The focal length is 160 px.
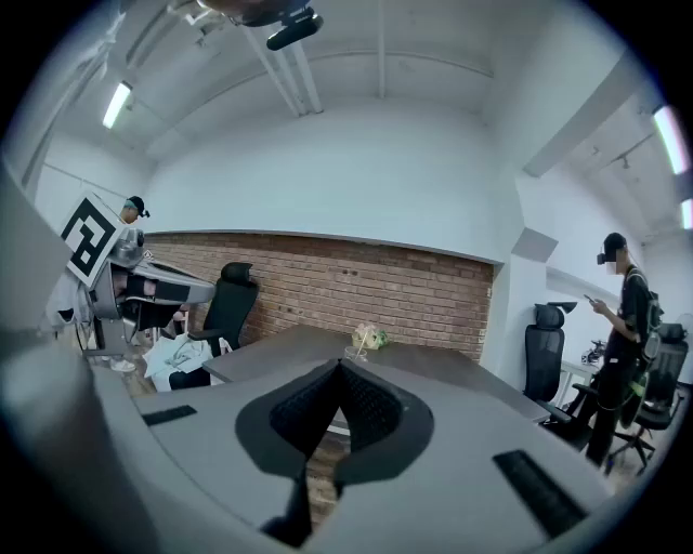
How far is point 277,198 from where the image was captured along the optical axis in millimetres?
1147

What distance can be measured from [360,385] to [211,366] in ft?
1.874

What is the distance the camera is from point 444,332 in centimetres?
101.5

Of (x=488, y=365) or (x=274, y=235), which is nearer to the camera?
(x=488, y=365)

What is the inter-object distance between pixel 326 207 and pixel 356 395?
1.153 m

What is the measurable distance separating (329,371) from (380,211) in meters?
1.083

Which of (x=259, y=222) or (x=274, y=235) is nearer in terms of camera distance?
(x=259, y=222)

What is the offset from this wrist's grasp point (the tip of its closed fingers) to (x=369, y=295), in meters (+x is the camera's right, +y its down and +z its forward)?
(0.173, 0.071, 1.013)

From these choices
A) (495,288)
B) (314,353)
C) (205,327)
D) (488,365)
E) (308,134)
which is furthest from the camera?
(308,134)

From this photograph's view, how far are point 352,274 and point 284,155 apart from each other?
120.2cm

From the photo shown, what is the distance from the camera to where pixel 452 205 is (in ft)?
3.143

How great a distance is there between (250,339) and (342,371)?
1.449 m

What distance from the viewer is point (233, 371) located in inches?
16.25

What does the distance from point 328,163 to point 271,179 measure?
0.497 m

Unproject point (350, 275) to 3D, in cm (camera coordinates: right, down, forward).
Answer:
(3.1, -1.9, 115.3)

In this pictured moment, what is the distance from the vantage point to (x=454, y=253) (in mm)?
965

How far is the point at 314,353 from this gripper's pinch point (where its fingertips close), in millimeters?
690

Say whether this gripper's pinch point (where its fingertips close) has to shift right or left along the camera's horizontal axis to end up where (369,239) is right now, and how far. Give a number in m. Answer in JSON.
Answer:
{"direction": "right", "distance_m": 0.162}

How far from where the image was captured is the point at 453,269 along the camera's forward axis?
3.437 ft

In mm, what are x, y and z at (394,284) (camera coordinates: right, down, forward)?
(338, 42, 1103)

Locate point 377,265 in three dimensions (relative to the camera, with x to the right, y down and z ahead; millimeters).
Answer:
(221, -87, 1133)

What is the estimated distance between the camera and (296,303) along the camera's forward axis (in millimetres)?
1191

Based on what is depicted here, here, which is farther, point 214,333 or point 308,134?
point 308,134

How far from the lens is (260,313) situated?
1.228 meters

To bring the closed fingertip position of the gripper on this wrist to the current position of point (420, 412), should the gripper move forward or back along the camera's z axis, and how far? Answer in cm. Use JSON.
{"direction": "back", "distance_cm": 5.5}

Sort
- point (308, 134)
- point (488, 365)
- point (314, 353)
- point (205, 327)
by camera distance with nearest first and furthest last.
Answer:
point (314, 353), point (488, 365), point (205, 327), point (308, 134)

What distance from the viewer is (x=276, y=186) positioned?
1.159 m
